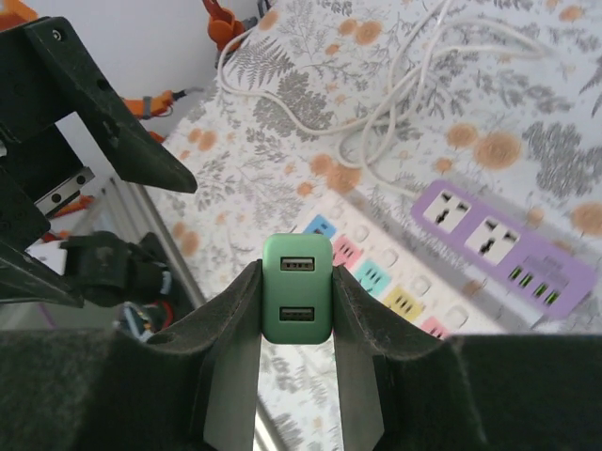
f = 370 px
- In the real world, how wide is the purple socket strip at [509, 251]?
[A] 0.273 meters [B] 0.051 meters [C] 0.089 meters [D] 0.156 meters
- B
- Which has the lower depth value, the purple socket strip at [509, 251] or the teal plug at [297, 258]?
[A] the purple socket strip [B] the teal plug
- B
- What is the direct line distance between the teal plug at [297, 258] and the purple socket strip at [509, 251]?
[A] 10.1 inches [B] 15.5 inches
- A
